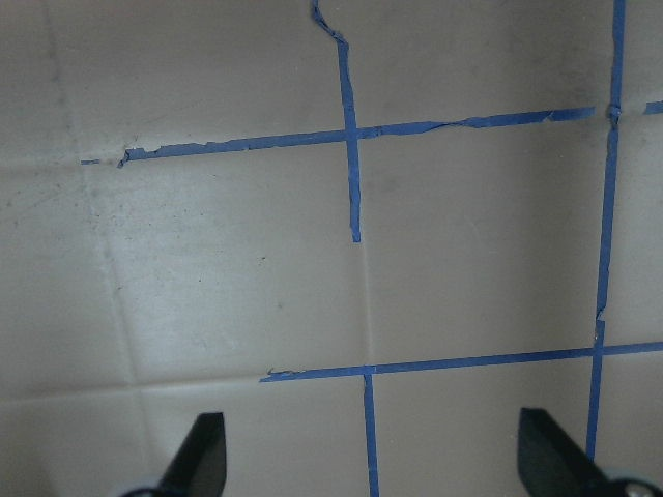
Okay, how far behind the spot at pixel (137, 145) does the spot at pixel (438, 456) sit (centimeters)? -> 9.0 cm, approximately.
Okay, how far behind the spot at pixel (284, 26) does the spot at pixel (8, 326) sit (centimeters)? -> 7.6 cm, approximately.
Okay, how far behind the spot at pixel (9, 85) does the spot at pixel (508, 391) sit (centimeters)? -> 8.3 cm, approximately.
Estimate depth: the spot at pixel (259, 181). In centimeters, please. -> Approximately 45.2 cm.
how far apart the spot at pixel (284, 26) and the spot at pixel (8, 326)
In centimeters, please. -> The distance is about 40.5 cm.
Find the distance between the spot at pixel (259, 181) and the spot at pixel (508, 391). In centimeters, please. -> Roughly 33.8 cm in a straight line.
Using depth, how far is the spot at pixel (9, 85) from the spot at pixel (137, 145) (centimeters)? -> I get 12.2 cm.
